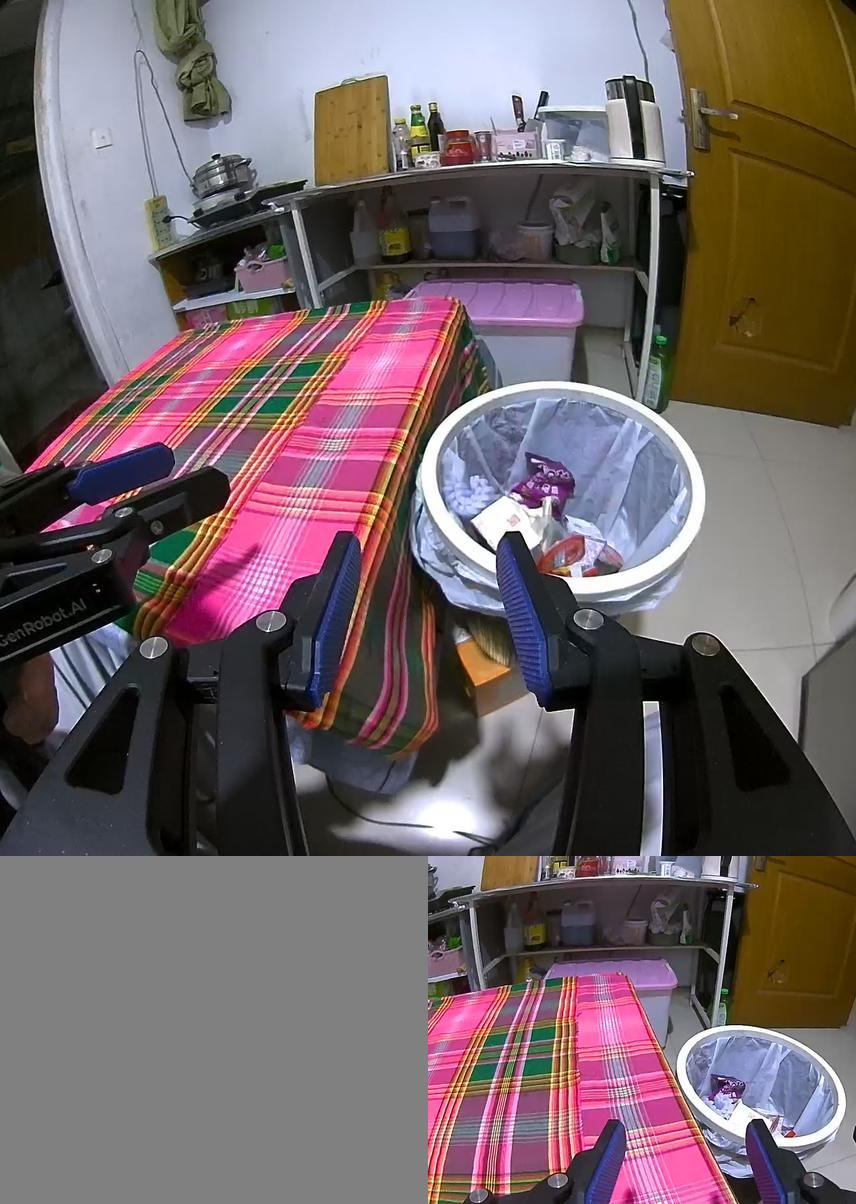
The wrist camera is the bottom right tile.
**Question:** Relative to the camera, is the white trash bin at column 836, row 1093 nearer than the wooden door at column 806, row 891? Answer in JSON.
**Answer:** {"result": true}

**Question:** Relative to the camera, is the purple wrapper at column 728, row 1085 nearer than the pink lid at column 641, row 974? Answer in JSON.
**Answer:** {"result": true}

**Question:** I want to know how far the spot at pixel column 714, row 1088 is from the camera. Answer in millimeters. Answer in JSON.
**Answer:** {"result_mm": 455}

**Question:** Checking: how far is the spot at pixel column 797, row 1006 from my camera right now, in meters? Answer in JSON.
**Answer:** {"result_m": 1.328}

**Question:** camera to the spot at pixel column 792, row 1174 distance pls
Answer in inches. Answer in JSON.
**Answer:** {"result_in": 2.8}

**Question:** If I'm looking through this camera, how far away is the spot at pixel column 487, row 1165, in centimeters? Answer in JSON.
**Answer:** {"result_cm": 20.1}

